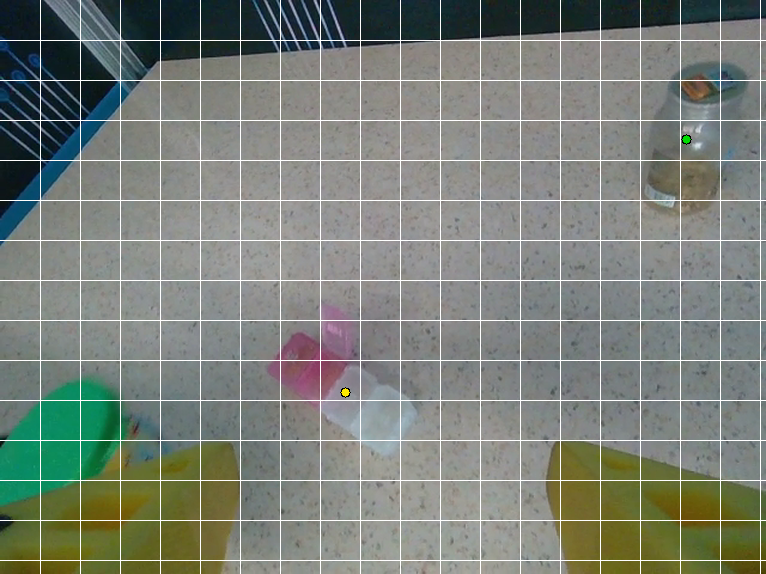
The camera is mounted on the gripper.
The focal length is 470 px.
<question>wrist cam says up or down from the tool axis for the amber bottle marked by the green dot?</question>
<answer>Shift up.</answer>
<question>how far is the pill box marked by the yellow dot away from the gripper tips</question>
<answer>About 23.4 centimeters.</answer>
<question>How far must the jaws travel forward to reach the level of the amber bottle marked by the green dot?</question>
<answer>Still 23.0 centimeters.</answer>
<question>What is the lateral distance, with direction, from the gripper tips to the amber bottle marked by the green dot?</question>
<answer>Just about 18.3 centimeters to the right.</answer>
